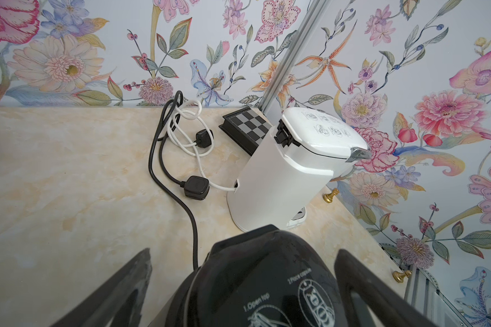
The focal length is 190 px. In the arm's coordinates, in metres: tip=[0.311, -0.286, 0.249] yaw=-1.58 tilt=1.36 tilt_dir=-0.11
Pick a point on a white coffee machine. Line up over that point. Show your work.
White coffee machine: pixel (283, 172)
Going straight down, the gripper lands: below the image
Gap right in the image ~ 0.100 m
Gap up in the image ~ 0.164 m
Image right, in the arm's axes = (cos(yaw), sin(yaw)) = (cos(-1.58), sin(-1.58)) = (-0.009, -1.000)
Image up, in the arm's axes = (-sin(yaw), cos(yaw)) = (1.000, -0.009)
Move = gap right * image right + gap up * image up = 0.100 * (-0.009, -1.000) + 0.164 * (1.000, -0.009) = (0.163, -0.101) m
Target = tip + move = (0.311, -0.286) + (0.163, -0.101) = (0.474, -0.387) m
Length of the move = sqrt(0.163**2 + (-0.101)**2) = 0.192 m
Lined up before the move (within 0.02 m)? 0.192 >= 0.02, so no
